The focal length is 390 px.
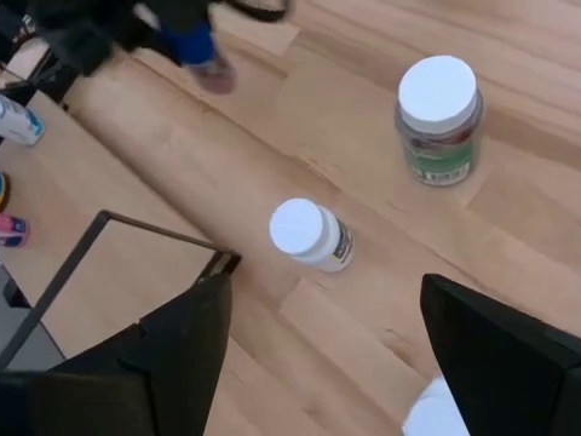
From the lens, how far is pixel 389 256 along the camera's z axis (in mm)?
360

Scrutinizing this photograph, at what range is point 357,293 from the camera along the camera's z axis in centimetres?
36.2

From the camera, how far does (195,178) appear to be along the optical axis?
470mm

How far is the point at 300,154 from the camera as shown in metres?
0.423

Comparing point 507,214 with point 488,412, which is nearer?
point 488,412

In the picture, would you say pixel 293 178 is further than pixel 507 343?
Yes

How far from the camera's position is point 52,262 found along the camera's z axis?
0.464 m

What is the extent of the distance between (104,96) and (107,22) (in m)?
0.304

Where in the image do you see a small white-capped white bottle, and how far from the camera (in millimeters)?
(314, 237), 292 millimeters

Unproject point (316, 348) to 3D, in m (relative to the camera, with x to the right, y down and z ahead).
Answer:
(0.024, 0.120, 0.363)

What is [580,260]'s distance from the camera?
303mm

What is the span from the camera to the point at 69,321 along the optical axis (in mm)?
429

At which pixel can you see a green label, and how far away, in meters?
[439,160], 0.297 meters

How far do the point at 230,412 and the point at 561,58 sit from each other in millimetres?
445

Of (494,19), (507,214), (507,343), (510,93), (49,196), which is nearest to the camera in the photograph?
(507,343)

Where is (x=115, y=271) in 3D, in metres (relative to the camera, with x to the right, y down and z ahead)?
(-0.186, 0.058, 0.421)

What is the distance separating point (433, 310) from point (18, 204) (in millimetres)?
574

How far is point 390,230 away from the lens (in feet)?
1.199

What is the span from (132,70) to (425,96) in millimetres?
455
